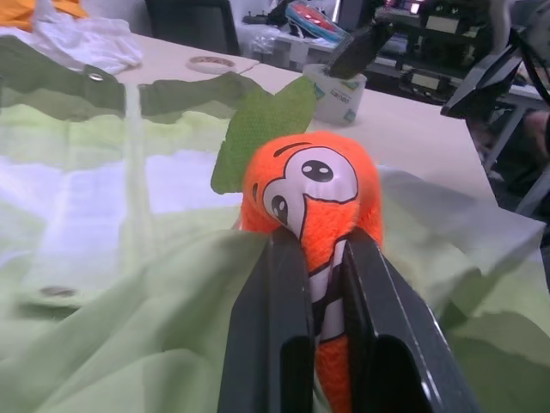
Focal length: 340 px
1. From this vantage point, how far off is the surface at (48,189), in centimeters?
22.0 centimeters
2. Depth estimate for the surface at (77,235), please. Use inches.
7.5 inches
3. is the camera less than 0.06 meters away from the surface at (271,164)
no
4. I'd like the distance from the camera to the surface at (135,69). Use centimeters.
48.1 centimeters
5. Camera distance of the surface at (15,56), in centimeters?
36.9 centimeters
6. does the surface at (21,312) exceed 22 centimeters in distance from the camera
no
